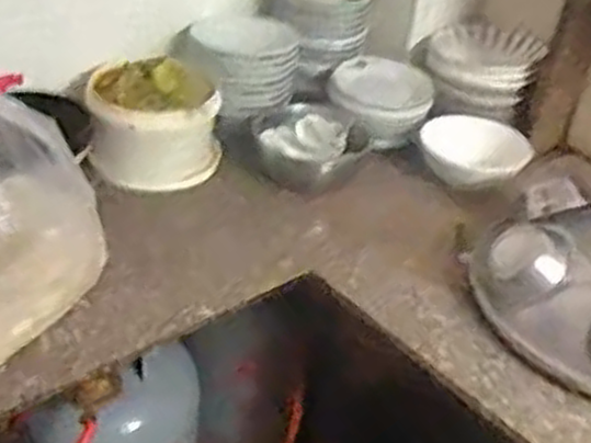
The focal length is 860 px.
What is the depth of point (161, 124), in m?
1.30
